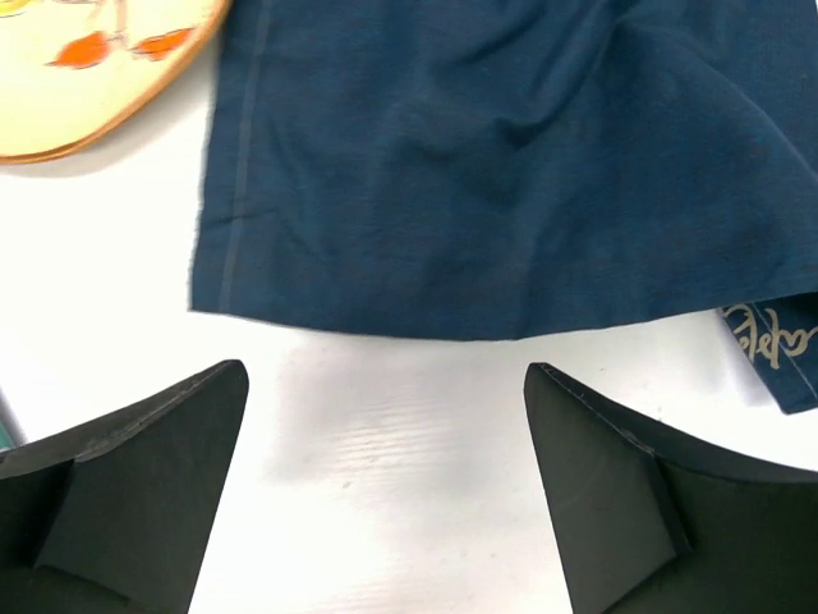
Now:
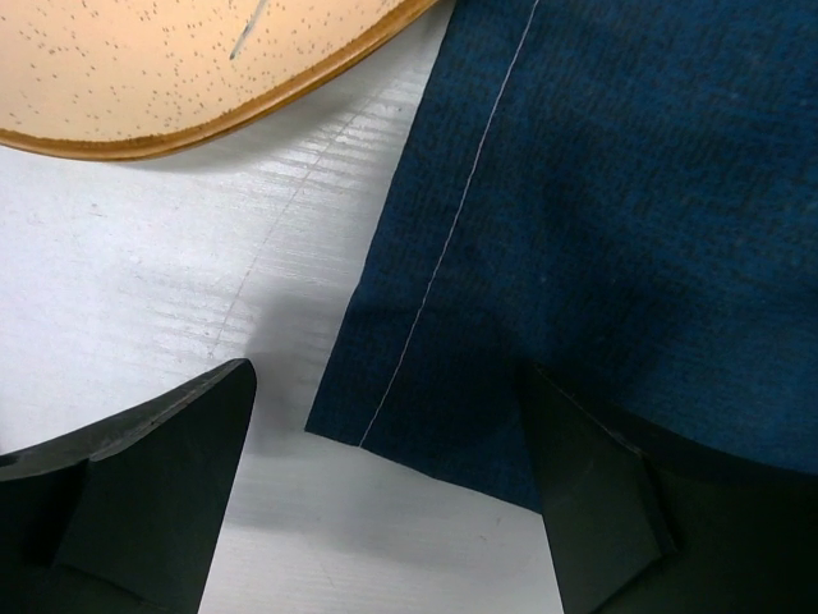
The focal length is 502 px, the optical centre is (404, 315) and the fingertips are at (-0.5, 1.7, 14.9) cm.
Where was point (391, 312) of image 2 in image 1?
[219, 222]
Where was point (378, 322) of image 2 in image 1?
[213, 230]
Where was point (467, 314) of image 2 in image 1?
[264, 214]
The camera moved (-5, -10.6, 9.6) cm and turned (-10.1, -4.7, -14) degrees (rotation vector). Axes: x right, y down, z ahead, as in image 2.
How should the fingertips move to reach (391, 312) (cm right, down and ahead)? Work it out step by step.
Match in image 1: (219, 222)
Lens distortion: small
Corrected for the turn = (219, 222) rotated by (10.1, 4.7, 14) degrees = (295, 91)
Disparity in y = 91 - 312 = -221 px
Pixels from centre = 91 - 315 = -224 px
Depth = (focal length · move down - pixels from centre · move ahead) / disparity = (502 · (-10.6) - (-224) · 9.6) / (-221) = (-5321.2 - (-2150.4)) / (-221) = -3170.8 / (-221) = 14.3 cm
Right of the camera = (x - centre x) · depth / focal length = (391 - 404) · 14.3 / 502 = -0.4 cm
Down from the camera = (y - centre y) · depth / focal length = (312 - 315) · 14.3 / 502 = -0.1 cm
Offset = (right, down, depth) - fingertips = (-0.4, -0.1, 14.3) - (-0.5, 1.7, 14.9) = (0.1, -1.8, -0.6) cm
Would the fingertips close on that exact spot? maybe
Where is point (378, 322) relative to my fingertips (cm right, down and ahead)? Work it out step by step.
Match in image 1: (213, 230)
Lens distortion: small
Corrected for the turn = (213, 230) rotated by (10.1, 4.7, 14) degrees = (287, 99)
Disparity in y = 99 - 322 = -223 px
Pixels from centre = 99 - 315 = -216 px
Depth = (focal length · move down - pixels from centre · move ahead) / disparity = (502 · (-10.6) - (-216) · 9.6) / (-223) = (-5321.2 - (-2073.6)) / (-223) = -3247.6 / (-223) = 14.6 cm
Right of the camera = (x - centre x) · depth / focal length = (378 - 404) · 14.6 / 502 = -0.8 cm
Down from the camera = (y - centre y) · depth / focal length = (322 - 315) · 14.6 / 502 = 0.2 cm
Offset = (right, down, depth) - fingertips = (-0.8, 0.2, 14.6) - (-0.5, 1.7, 14.9) = (-0.3, -1.5, -0.3) cm
Would the fingertips close on that exact spot? maybe
